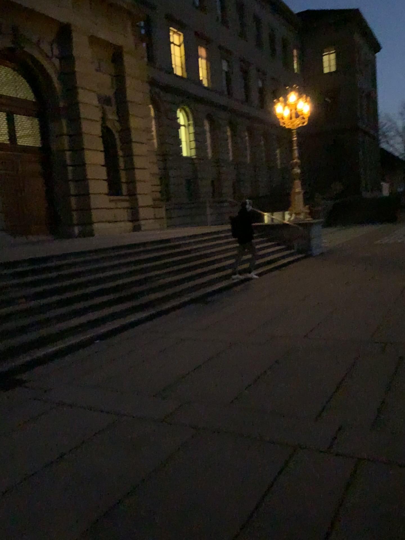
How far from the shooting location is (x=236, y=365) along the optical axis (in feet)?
15.3

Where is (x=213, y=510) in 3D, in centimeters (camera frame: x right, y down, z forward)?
(6, 132, 240)

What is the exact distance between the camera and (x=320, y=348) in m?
4.95

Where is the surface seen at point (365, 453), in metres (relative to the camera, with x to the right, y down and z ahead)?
(1.02, 1.19, 2.82)

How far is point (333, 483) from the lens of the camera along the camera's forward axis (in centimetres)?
255

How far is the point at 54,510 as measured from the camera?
2.52 meters

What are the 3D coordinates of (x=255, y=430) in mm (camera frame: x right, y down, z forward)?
(386, 1197, 3240)

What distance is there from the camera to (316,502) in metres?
2.40

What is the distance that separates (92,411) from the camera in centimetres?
383

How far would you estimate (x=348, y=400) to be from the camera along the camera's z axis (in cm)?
360

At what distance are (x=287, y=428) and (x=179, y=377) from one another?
147 centimetres

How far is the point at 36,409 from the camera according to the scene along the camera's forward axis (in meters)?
3.99

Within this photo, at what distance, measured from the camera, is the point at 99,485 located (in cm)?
273

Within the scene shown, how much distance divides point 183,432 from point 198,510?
0.91m
